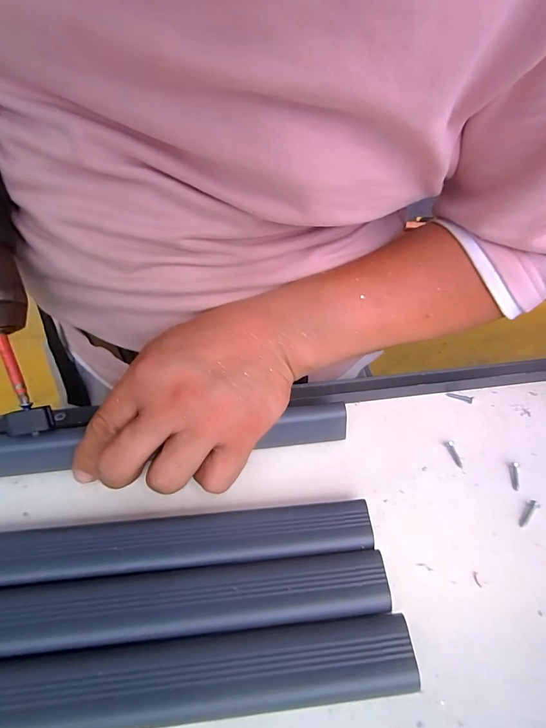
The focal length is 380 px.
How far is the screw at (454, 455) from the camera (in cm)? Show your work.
Edge pixels: (446, 440), (462, 469)
True size ≈ 2.2 cm
Apparent size = sqrt((462 - 446)^2 + (469 - 440)^2) = 33 px
Distance = focal length * true size / apparent size = 380 * 2.2 / 33 = 25.3 cm
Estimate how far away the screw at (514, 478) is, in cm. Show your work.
Edge pixels: (513, 461), (514, 490)
True size ≈ 1.9 cm
Apparent size = sqrt((514 - 513)^2 + (490 - 461)^2) = 29 px
Distance = focal length * true size / apparent size = 380 * 1.9 / 29 = 24.9 cm
